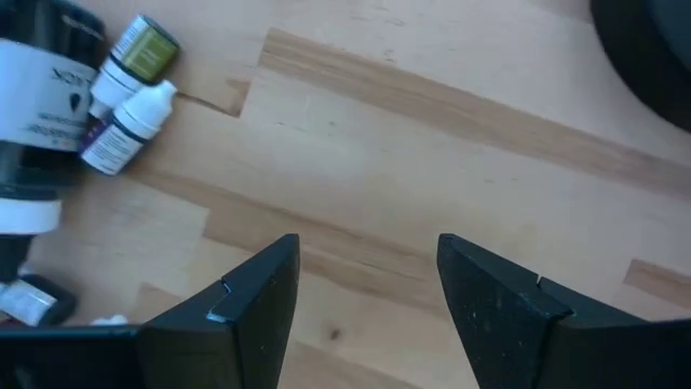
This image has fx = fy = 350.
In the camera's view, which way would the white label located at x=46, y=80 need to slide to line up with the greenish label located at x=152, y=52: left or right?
Right
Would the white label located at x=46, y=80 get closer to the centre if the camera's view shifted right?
No
